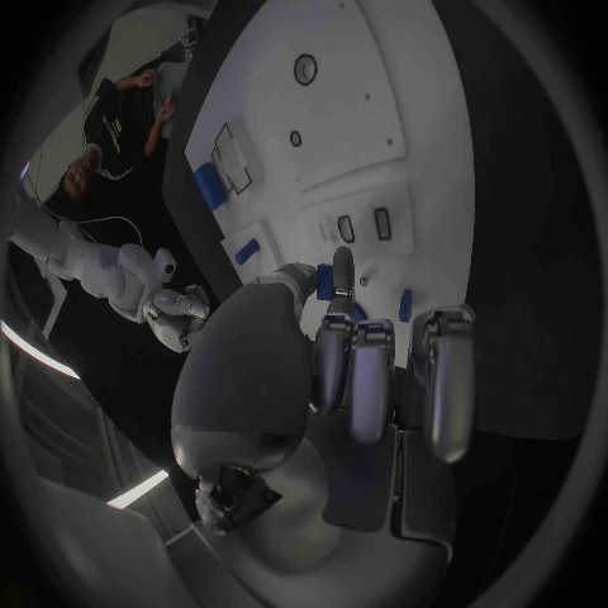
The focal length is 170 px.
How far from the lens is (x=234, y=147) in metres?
0.16

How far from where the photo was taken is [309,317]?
0.30 m

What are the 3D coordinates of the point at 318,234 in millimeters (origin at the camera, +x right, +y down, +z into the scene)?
(14, -62, 181)

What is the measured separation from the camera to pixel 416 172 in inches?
3.92

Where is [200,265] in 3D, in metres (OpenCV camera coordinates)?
(-0.373, -0.116, 0.543)

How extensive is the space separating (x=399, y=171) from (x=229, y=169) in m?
0.20

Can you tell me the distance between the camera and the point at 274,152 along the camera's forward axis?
158 millimetres

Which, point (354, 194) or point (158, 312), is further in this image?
point (158, 312)

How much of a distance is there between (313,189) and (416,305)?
0.15 metres

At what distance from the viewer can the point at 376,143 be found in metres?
0.10

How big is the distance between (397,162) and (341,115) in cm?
5.2

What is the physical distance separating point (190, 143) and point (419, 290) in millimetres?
392

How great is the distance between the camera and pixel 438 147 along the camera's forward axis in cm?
7.9

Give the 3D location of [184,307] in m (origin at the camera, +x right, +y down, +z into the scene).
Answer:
(-0.179, 0.002, 0.218)

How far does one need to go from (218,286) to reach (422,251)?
578 mm

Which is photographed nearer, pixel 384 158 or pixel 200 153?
pixel 384 158

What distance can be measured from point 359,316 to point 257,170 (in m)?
0.19

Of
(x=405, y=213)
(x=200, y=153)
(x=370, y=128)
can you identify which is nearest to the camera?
(x=370, y=128)

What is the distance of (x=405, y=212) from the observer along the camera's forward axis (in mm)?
115

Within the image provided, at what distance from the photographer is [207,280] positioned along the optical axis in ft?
1.98

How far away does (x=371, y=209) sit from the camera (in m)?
0.13

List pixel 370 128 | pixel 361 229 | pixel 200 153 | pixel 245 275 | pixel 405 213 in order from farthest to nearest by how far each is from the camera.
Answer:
pixel 245 275 → pixel 200 153 → pixel 361 229 → pixel 405 213 → pixel 370 128

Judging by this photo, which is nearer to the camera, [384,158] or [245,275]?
[384,158]
